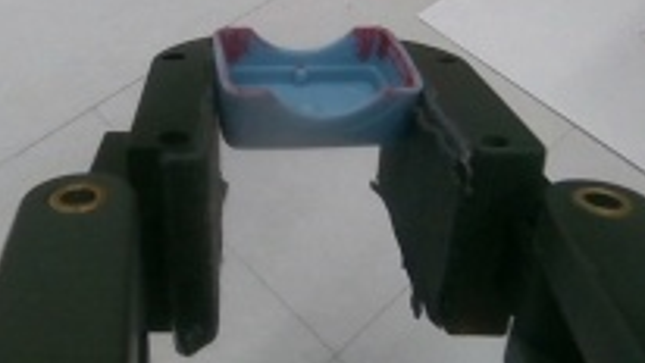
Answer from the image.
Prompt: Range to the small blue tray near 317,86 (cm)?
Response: 8.3 centimeters.

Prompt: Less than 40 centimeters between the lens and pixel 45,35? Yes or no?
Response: Yes.

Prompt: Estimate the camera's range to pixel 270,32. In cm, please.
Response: 20.2 centimeters.

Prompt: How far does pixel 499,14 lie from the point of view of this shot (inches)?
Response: 8.5 inches.

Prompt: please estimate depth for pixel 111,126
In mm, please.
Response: 177 millimeters.

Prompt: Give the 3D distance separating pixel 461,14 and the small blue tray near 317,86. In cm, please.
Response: 14.4 centimeters.

